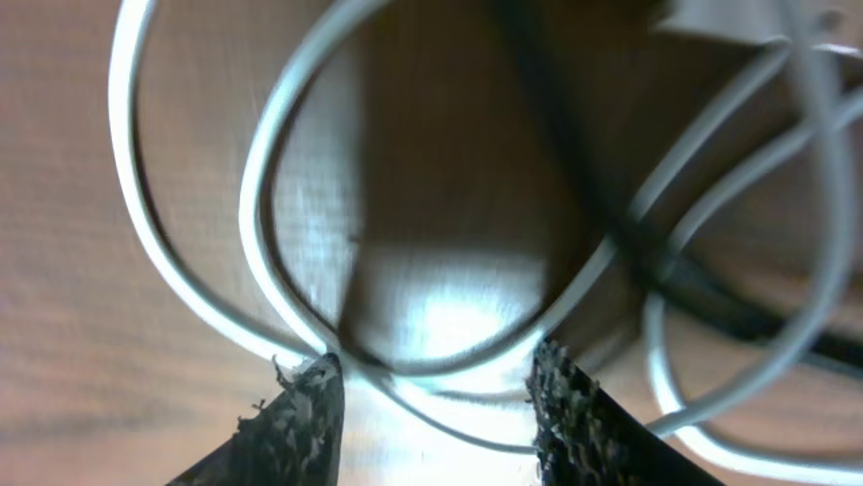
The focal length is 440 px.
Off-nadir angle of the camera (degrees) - 28 deg
